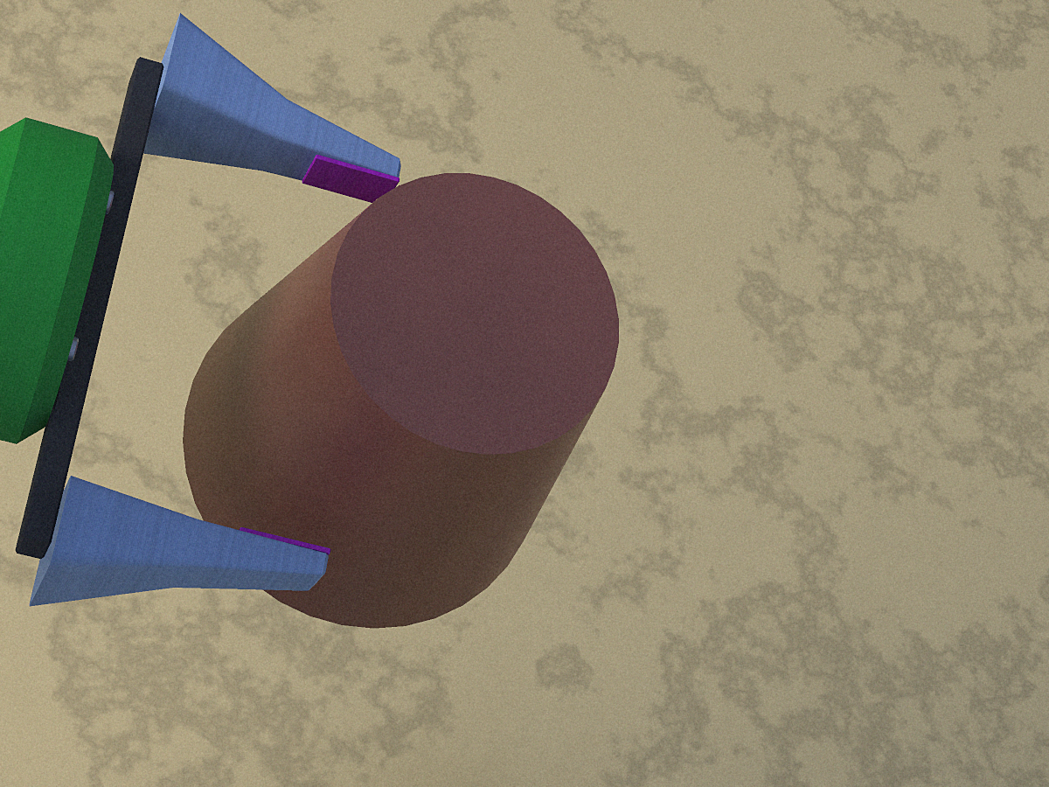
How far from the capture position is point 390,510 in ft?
1.559

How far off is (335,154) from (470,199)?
48mm

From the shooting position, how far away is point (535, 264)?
0.470m

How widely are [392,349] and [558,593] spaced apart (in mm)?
401

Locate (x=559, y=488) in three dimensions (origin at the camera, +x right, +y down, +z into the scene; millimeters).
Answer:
(13, 36, 866)

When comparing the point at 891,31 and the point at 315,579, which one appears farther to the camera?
the point at 891,31

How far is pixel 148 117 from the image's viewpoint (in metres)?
0.496

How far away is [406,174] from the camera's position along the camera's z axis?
92.0cm

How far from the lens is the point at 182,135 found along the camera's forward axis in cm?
50.6

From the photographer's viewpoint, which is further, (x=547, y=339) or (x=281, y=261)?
(x=281, y=261)

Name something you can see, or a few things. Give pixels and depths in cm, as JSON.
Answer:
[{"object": "cup", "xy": [407, 396], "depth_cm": 45.1}]

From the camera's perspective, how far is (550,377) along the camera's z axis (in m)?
0.462

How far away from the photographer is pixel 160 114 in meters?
0.499

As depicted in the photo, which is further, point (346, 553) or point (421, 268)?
point (346, 553)

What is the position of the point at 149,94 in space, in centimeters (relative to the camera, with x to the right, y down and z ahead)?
(-8.1, -6.5, 49.8)

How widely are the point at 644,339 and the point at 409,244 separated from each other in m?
0.456

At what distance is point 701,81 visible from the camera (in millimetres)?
991
